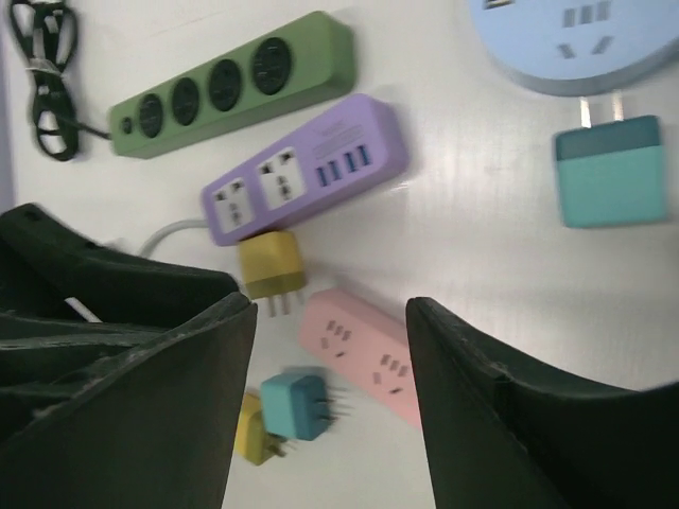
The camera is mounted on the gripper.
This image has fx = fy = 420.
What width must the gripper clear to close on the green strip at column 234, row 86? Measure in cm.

5.2

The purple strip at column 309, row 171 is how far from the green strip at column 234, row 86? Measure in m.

0.089

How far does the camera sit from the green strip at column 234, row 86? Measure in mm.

292

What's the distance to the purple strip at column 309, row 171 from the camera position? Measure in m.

0.266

